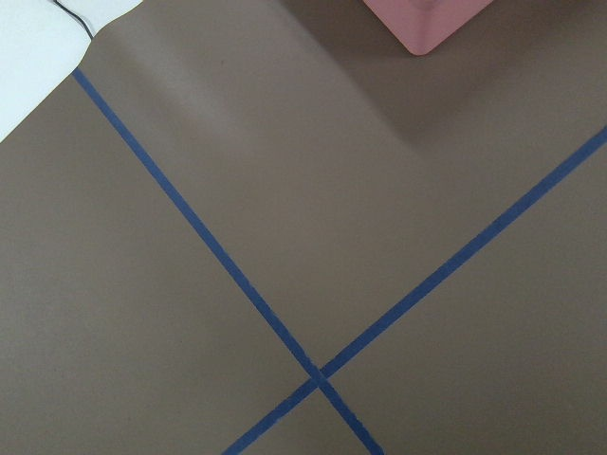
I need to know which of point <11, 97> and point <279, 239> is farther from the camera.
Point <11, 97>
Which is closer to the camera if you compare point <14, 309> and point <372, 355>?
Point <372, 355>
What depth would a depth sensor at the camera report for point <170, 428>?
About 40.0 cm
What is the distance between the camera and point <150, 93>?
About 44.2 cm
